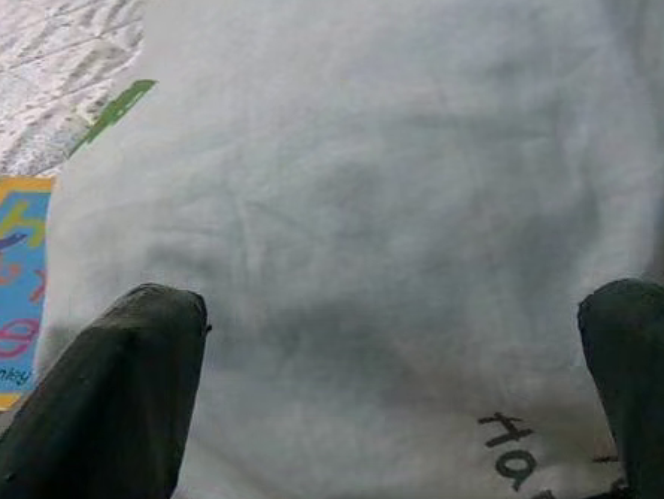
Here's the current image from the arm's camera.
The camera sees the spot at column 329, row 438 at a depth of 21 cm.
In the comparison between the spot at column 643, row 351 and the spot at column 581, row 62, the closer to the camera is the spot at column 643, row 351.
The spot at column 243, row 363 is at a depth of 21 cm.
